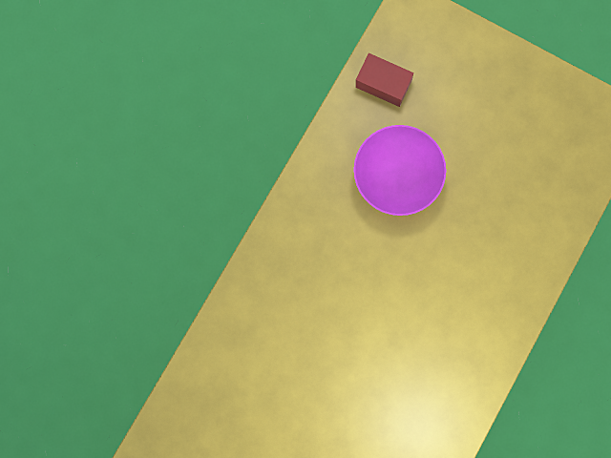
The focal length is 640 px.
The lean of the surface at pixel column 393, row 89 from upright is 89°.
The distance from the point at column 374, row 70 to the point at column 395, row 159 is 16.7 cm.
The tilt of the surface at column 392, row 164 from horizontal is 0°.
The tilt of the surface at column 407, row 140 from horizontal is 49°.
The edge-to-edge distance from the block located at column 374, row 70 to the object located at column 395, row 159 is 4.9 cm.
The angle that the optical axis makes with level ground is 82°.
